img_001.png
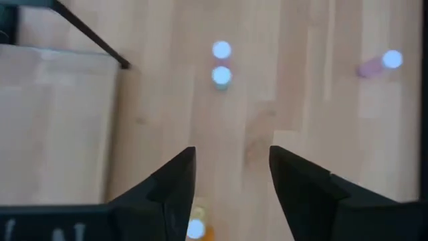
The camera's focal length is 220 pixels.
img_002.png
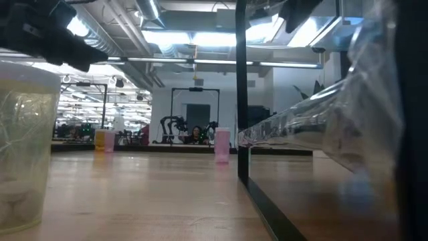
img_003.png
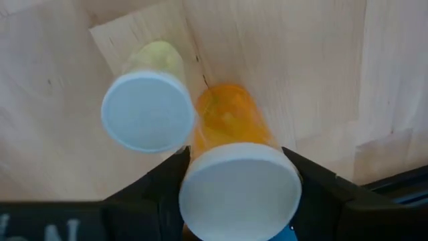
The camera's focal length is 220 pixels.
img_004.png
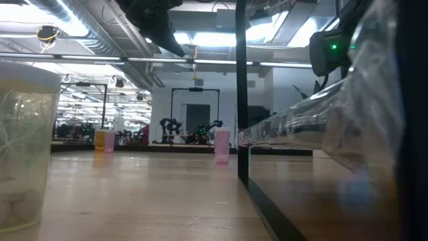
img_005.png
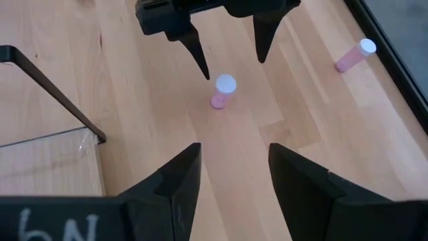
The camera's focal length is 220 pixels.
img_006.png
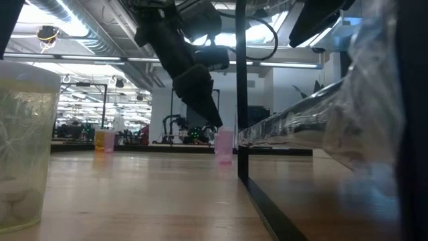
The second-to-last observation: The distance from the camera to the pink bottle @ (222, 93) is 27.5 cm.
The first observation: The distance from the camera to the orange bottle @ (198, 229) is 30.1 cm.
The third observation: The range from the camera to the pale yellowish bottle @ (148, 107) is 6.1 cm.
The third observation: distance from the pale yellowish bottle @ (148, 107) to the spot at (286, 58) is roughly 9.2 cm
